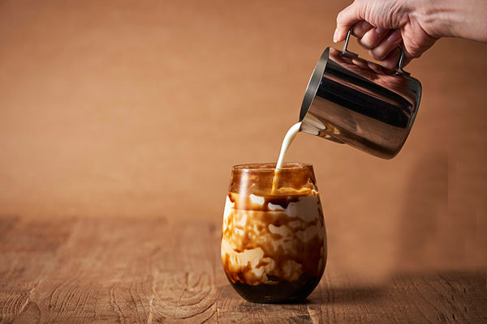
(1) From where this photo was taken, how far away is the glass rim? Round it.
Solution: Around 69cm.
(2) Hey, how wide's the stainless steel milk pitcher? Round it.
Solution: Maybe 9cm.
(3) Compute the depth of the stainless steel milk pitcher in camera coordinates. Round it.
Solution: The camera is 65cm from the stainless steel milk pitcher.
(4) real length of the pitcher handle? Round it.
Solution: around 6cm
